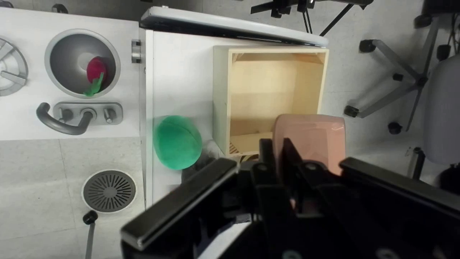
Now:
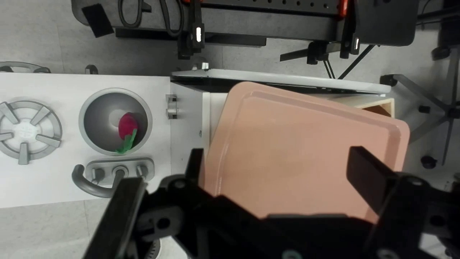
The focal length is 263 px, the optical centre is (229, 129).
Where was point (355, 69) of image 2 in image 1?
[336, 31]
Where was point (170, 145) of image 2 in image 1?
[138, 91]
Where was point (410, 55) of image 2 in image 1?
[393, 21]
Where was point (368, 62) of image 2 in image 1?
[350, 25]
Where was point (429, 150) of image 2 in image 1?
[397, 117]
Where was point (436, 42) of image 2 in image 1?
[420, 9]
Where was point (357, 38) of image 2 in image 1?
out of view
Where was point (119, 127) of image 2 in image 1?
[87, 71]
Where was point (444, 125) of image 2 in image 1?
[413, 94]
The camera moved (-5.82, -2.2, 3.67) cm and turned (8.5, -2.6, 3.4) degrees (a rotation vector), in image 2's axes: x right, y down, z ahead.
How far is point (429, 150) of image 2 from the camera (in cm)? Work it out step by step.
Same point in image 1: (397, 117)
Lens distortion: small
With the camera's turn undone = (397, 117) rotated by (-8.5, 2.6, -3.4) degrees = (415, 146)
Shift in x = 415 - 429 = -14 px
Pixels from centre = 415 - 229 = 186 px
Depth = (focal length × move right - pixels from centre × move ahead) / shift = (263 × (-5.82) - 186 × 3.67) / (-14) = (-1530.66 - 682.62) / (-14) = -2213.28 / (-14) = 158.1 cm
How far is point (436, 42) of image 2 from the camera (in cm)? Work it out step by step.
Same point in image 1: (420, 9)
Lens distortion: small
With the camera's turn undone = (420, 9) rotated by (-8.5, 2.6, -3.4) degrees = (421, 39)
Shift in x = 421 - 436 = -15 px
Pixels from centre = 421 - 229 = 192 px
Depth = (focal length × move right - pixels from centre × move ahead) / shift = (263 × (-5.82) - 192 × 3.67) / (-15) = (-1530.66 - 704.64) / (-15) = -2235.3 / (-15) = 149.0 cm
